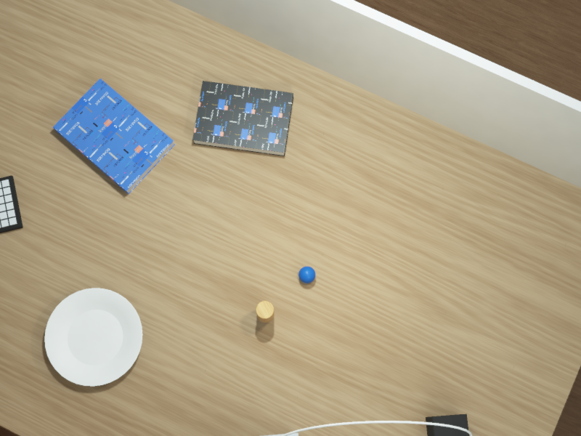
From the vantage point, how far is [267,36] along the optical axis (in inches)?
87.92

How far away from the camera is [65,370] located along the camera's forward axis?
2091 millimetres

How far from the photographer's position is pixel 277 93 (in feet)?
7.301

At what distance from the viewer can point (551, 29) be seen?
315.2cm

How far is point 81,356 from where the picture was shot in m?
2.112

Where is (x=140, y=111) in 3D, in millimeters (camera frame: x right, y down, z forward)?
(-366, -260, 2246)

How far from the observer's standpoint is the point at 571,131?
6.385 ft

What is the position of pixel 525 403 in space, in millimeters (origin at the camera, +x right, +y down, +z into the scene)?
(535, 423, 2097)

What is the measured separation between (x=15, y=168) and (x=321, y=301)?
2.625 feet

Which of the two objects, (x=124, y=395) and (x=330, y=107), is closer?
(x=124, y=395)

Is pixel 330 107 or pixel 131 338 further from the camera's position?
pixel 330 107

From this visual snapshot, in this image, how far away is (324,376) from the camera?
2.109 m

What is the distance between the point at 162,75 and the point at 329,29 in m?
0.471

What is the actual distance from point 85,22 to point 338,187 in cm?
75.9

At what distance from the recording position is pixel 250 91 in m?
2.226

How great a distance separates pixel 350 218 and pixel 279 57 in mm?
442
